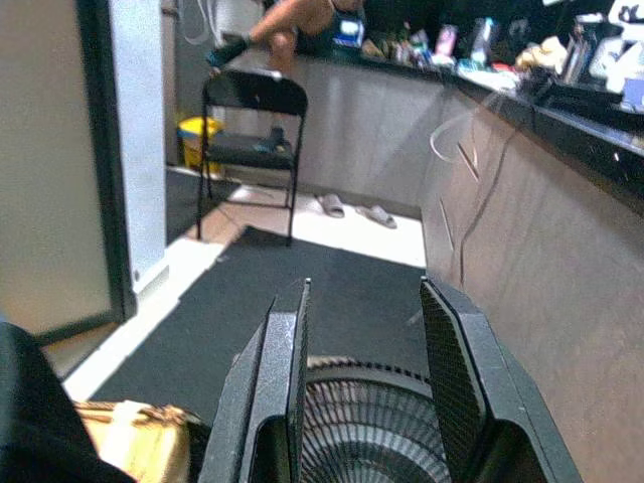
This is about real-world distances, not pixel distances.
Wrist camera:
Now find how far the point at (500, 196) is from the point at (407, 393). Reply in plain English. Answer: The distance of the point at (407, 393) from the point at (500, 196) is about 27.2 inches.
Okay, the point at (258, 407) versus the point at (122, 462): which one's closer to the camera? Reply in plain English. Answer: Between the point at (258, 407) and the point at (122, 462), the one more in the foreground is the point at (258, 407).
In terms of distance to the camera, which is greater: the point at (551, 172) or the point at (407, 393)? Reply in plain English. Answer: Of the point at (551, 172) and the point at (407, 393), the one with the larger depth is the point at (551, 172).
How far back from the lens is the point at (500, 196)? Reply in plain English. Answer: Judging by eye, the point at (500, 196) is 37.9 inches from the camera.
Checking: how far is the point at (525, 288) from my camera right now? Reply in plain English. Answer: The picture puts the point at (525, 288) at a depth of 28.3 inches.
